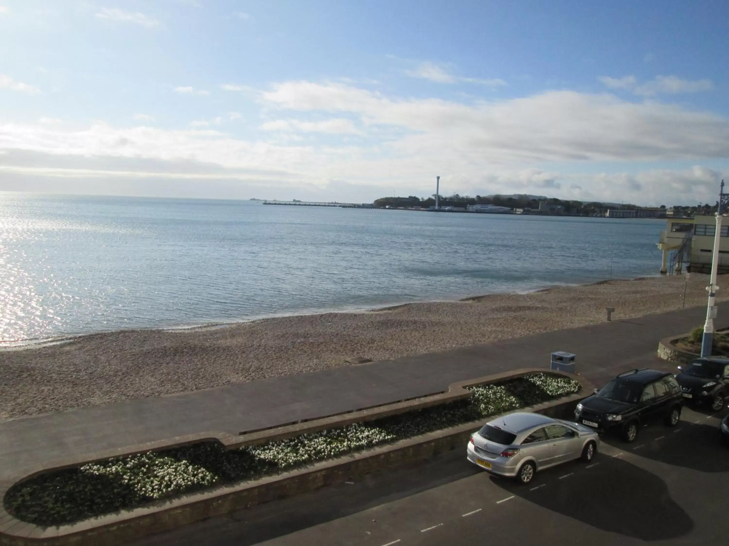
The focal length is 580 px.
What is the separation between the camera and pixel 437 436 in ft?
40.5

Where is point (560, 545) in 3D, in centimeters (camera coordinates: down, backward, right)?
(419, -888, 301)

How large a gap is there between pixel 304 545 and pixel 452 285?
45664mm

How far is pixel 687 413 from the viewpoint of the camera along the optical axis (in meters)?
15.5

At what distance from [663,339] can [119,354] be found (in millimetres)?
22116

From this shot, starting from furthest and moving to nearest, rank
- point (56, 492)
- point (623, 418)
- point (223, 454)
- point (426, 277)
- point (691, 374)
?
point (426, 277) > point (691, 374) > point (623, 418) > point (223, 454) > point (56, 492)

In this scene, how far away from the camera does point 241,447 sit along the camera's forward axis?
1120 centimetres

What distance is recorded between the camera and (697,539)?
914cm

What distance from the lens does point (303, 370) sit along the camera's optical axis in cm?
2039

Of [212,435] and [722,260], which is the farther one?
[722,260]

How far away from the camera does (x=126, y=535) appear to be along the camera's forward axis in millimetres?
8719

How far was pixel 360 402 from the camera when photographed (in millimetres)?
15555

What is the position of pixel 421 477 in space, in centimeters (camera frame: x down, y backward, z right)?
(397, -1121, 110)

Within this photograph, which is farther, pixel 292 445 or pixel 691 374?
pixel 691 374

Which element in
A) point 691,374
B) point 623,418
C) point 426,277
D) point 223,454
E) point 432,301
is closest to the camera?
point 223,454

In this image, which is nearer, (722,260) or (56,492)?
(56,492)

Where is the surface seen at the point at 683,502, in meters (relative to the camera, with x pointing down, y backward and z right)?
(4.14, -10.43, 5.74)

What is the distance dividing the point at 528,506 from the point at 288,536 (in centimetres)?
425

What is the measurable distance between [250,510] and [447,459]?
171 inches

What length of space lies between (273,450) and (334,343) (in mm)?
15264

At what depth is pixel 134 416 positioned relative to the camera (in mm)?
14305

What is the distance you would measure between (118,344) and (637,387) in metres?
23.0

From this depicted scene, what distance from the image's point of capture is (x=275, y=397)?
1584cm
